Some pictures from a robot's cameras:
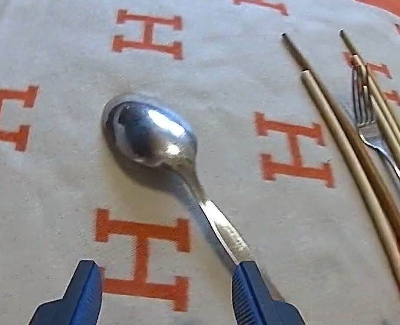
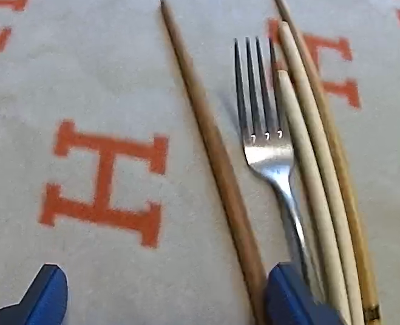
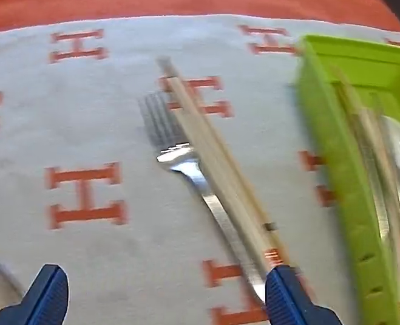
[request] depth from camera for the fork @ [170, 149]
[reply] Approximately 0.253 m.
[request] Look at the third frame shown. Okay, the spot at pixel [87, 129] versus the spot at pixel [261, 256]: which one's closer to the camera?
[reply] It looks like the spot at pixel [261, 256] is nearer.
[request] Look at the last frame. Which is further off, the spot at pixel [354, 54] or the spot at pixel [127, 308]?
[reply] The spot at pixel [354, 54] is the farther one.
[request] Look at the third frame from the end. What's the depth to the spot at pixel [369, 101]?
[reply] It's 0.251 m away.
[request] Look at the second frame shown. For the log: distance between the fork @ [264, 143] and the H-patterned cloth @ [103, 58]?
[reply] The distance is about 0.081 m.
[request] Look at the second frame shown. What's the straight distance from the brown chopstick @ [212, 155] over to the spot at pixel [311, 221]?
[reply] Around 0.047 m.
